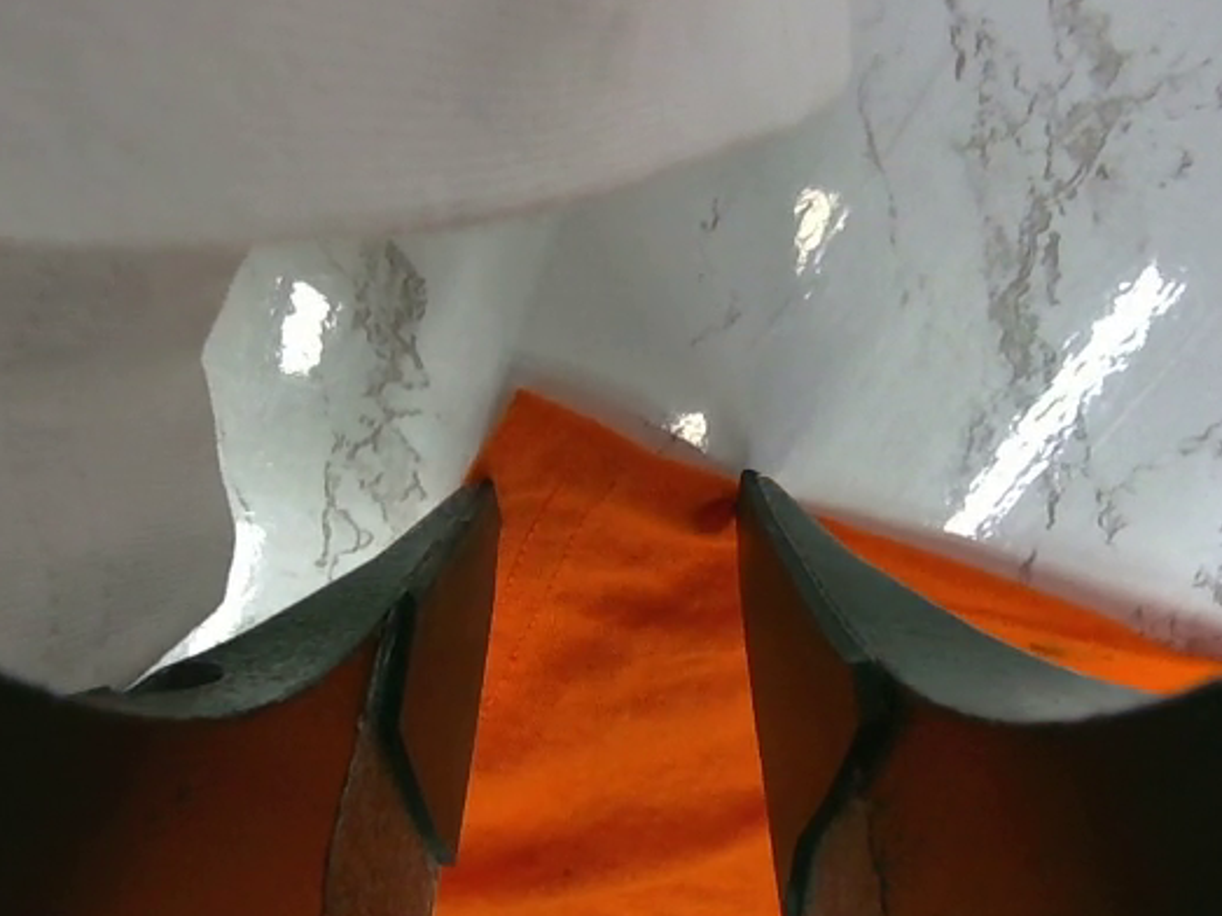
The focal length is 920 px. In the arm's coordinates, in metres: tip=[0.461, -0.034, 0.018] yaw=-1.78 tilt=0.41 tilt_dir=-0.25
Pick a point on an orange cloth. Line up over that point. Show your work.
Orange cloth: pixel (618, 812)
Going straight down, the gripper lands at: (612, 493)
Gap right in the image ≈ 0.001 m
Gap up in the image ≈ -0.081 m
Image right, in the arm's axes = (cos(yaw), sin(yaw)) = (cos(-1.78), sin(-1.78)) = (-0.208, -0.978)
Image up, in the arm's axes = (-sin(yaw), cos(yaw)) = (0.978, -0.208)
Move = gap right × image right + gap up × image up = 0.001 × (-0.208, -0.978) + (-0.081) × (0.978, -0.208) = (-0.079, 0.016) m
Goal = tip + move = (0.461, -0.034) + (-0.079, 0.016) = (0.382, -0.018) m
Distance to move = √((-0.079)² + 0.016²) = 0.081 m
Lined up to begin with (within 0.02 m)? 0.081 ≥ 0.02, so no
